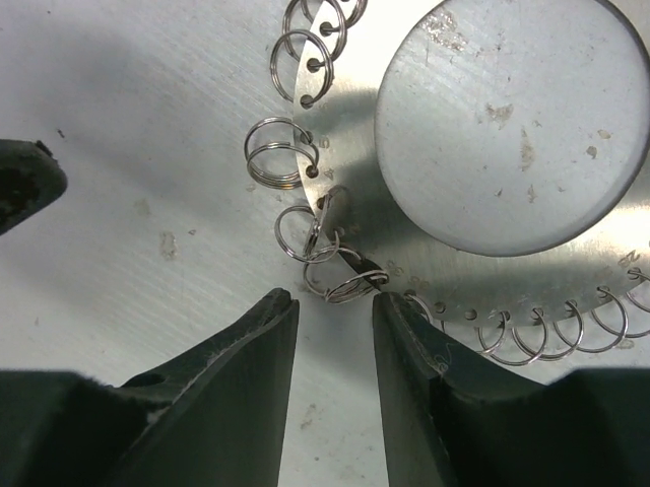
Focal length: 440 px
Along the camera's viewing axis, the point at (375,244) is 16 cm out.
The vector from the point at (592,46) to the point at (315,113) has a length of 9 cm.
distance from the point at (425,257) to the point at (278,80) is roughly 8 cm
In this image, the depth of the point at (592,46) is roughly 13 cm.
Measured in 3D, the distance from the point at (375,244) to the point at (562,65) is 8 cm.
